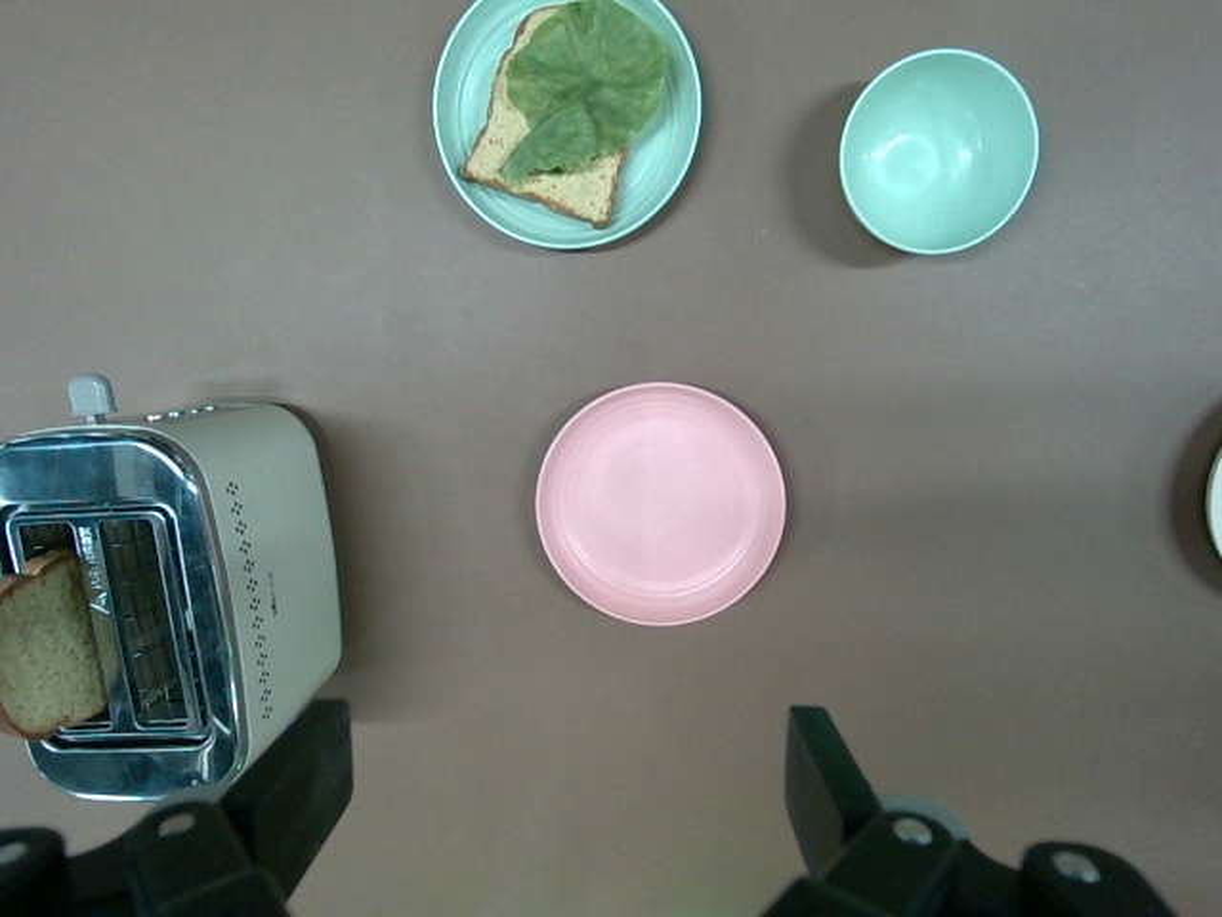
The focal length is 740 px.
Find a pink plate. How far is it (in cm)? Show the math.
Pixel: (659, 501)
Edges: (537, 504), (783, 504)
Size in pixels = 783 − 537 = 246 px
Real size ≈ 19.9 cm
Depth = focal length × real size ÷ size in pixels = 740 × 19.9 ÷ 246 = 59.9 cm
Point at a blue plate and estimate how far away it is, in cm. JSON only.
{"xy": [663, 148], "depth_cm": 55.6}
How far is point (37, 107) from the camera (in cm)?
58.0
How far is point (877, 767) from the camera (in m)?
0.642
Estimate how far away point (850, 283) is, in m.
0.575
